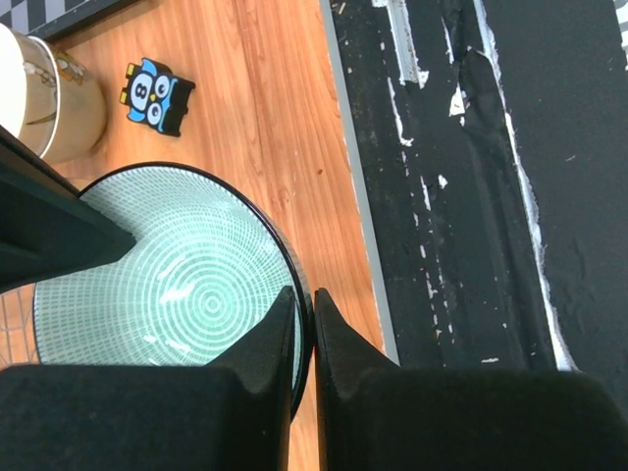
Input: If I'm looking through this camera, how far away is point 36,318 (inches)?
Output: 6.3
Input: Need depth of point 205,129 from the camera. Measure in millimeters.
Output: 345
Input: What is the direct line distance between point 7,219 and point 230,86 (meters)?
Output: 0.232
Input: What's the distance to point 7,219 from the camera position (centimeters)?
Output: 12.7
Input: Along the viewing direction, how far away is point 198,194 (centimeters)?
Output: 15.4
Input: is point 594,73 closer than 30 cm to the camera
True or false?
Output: true
